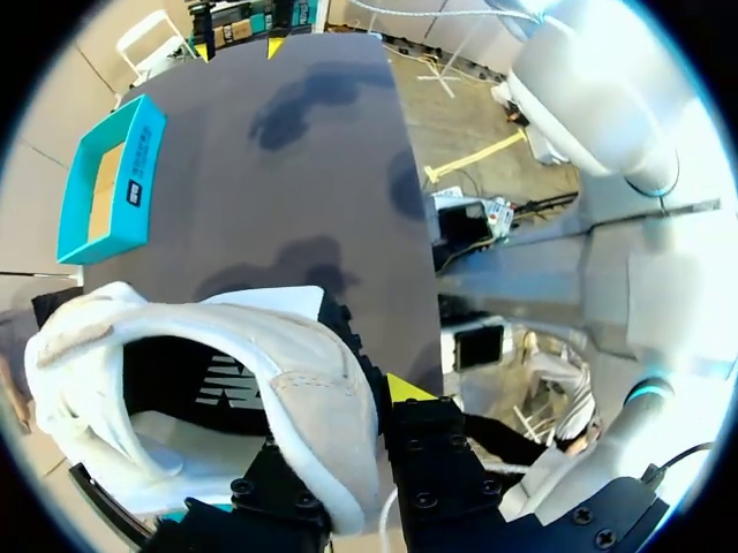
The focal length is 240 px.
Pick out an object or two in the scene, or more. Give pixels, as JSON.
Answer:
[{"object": "shoe", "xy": [231, 380]}]

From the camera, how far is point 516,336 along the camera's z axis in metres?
1.473

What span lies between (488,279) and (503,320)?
0.447 m

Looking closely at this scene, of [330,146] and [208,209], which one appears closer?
[208,209]

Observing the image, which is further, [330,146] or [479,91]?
[479,91]

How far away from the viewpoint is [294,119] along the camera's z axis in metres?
0.457

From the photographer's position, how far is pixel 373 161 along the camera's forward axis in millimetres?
491

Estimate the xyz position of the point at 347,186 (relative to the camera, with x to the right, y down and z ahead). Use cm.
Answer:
(-4.0, -20.0, 48.0)

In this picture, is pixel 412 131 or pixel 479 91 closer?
pixel 412 131

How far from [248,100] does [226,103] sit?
6.4cm

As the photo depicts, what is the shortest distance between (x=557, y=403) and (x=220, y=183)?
2844mm

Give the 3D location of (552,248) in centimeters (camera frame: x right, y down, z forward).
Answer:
(47.2, -8.6, 48.4)

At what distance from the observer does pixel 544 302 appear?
1.585 ft

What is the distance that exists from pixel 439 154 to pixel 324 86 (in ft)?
3.702

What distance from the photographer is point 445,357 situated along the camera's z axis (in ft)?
3.308

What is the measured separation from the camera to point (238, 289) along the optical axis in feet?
1.433

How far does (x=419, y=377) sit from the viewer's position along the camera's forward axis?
1.668 ft

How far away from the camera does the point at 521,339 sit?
58.59 inches
